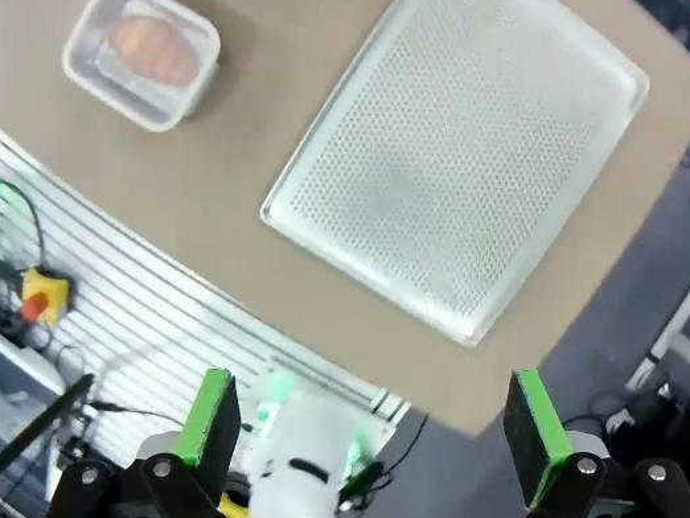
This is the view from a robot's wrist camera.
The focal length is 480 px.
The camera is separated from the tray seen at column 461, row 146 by 52.2 centimetres.
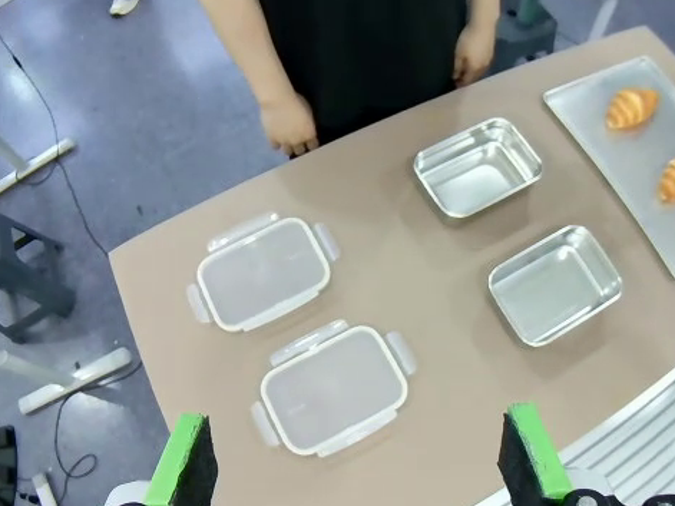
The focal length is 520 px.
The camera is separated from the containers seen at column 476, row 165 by 82.7 centimetres.
